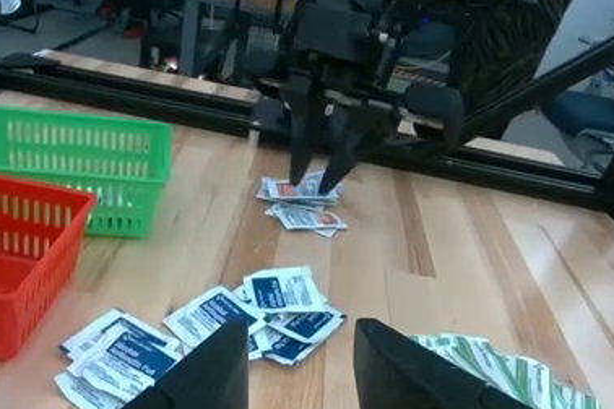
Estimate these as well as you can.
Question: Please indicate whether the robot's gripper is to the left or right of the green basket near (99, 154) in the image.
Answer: right

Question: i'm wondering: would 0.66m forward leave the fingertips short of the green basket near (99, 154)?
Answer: no

